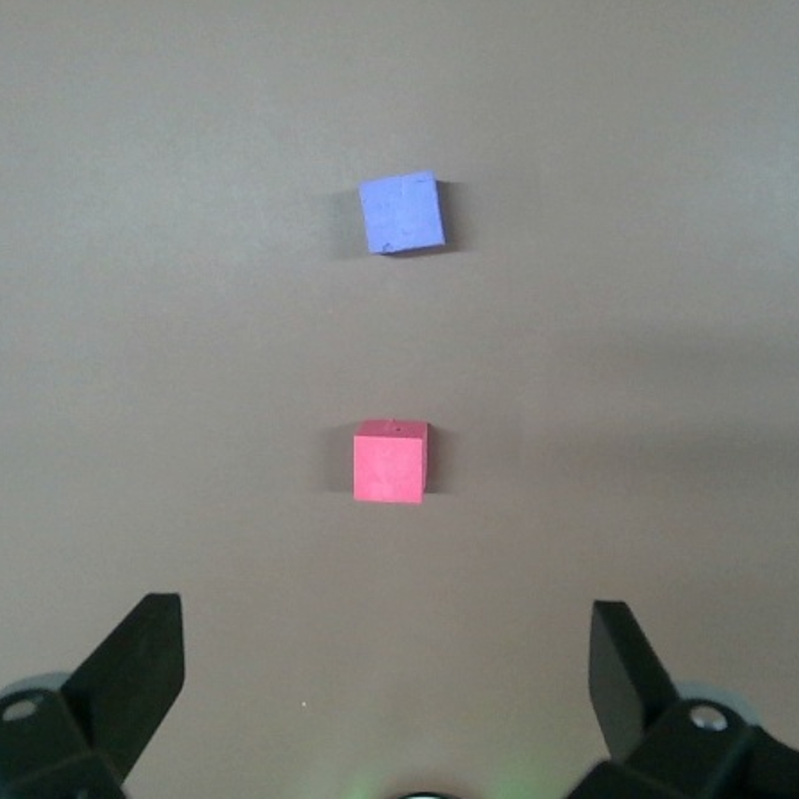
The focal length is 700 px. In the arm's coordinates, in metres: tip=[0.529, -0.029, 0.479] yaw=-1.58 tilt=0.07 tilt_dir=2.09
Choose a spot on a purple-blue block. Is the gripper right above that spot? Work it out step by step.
Purple-blue block: pixel (399, 204)
Where the gripper would land: (452, 379)
Gap right in the image: about -0.038 m
Gap up in the image: about 0.153 m
Image right, in the arm's axes = (cos(yaw), sin(yaw)) = (cos(-1.58), sin(-1.58)) = (-0.009, -1.000)
Image up, in the arm's axes = (-sin(yaw), cos(yaw)) = (1.000, -0.009)
Move = gap right * image right + gap up * image up = -0.038 * (-0.009, -1.000) + 0.153 * (1.000, -0.009) = (0.153, 0.037) m
Goal = tip + move = (0.529, -0.029) + (0.153, 0.037) = (0.682, 0.008) m
Distance to move = sqrt(0.153^2 + 0.037^2) = 0.157 m
Lined up (within 0.02 m)? 0.157 >= 0.02, so no
